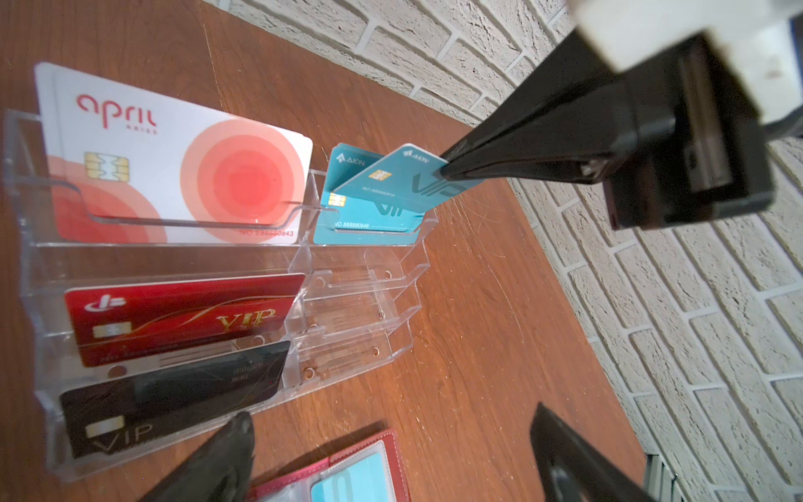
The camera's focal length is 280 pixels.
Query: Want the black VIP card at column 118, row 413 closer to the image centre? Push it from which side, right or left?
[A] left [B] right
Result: A
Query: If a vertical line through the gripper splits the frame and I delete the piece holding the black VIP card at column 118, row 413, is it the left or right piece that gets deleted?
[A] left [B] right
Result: A
